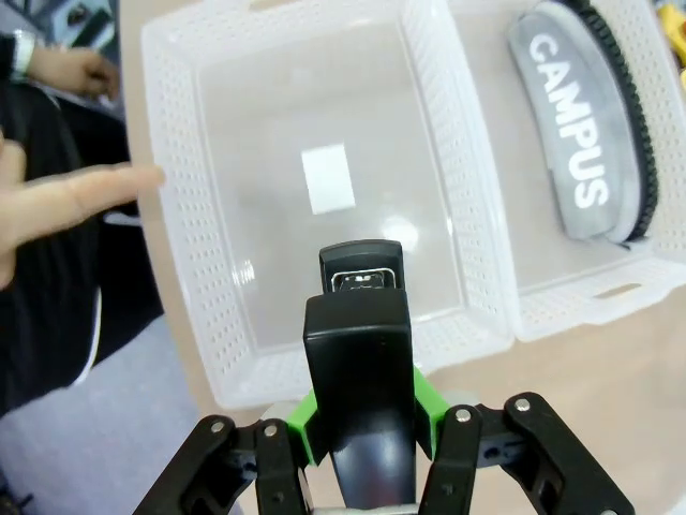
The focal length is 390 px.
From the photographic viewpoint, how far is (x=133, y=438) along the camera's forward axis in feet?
4.35

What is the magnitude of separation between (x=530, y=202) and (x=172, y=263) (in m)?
0.32

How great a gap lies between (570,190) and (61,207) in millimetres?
349

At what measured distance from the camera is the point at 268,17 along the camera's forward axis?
0.853 feet

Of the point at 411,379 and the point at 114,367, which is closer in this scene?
the point at 411,379

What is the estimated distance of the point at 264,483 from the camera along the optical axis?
0.08m

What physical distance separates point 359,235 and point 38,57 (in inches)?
17.54

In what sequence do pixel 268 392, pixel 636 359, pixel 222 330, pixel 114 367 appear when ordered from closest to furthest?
pixel 268 392 → pixel 222 330 → pixel 636 359 → pixel 114 367

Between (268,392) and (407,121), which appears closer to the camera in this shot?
(268,392)

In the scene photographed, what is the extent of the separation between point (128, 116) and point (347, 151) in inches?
8.25

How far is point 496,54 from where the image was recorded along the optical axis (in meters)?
0.29

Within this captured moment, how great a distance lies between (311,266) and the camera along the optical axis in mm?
316

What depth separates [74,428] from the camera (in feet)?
4.39

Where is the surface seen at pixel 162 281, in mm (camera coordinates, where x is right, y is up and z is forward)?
(-163, -16, 321)

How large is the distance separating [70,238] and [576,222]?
485mm

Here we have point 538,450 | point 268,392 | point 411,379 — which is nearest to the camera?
point 538,450

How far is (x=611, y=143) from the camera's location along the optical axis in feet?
0.76

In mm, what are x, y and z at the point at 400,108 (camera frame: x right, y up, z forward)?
(46, 127, 302)

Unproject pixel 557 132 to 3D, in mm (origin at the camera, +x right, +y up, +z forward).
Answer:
(180, 111, 283)

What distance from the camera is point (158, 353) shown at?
127.7 centimetres

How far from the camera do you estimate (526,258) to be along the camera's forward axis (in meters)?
0.31

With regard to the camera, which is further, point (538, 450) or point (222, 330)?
point (222, 330)

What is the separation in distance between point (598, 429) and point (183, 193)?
461mm
